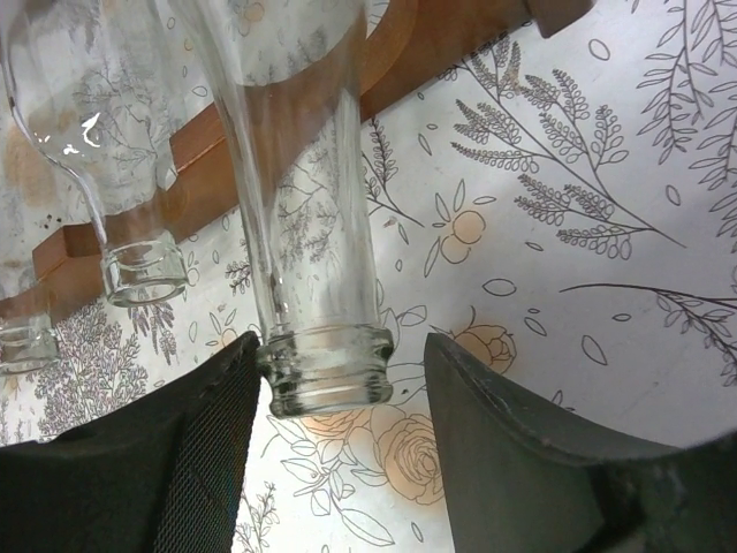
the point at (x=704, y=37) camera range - 0.13 m
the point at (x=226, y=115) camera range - 0.13 m
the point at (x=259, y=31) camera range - 0.13 m
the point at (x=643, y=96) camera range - 0.14 m
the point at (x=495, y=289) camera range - 0.15 m
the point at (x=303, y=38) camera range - 0.13 m
